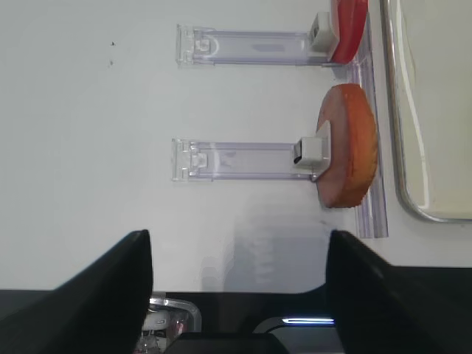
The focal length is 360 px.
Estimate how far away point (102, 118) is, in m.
0.334
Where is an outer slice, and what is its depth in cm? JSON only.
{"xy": [344, 184], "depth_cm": 24.2}
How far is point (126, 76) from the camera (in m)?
0.344
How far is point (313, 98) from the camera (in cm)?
34.5
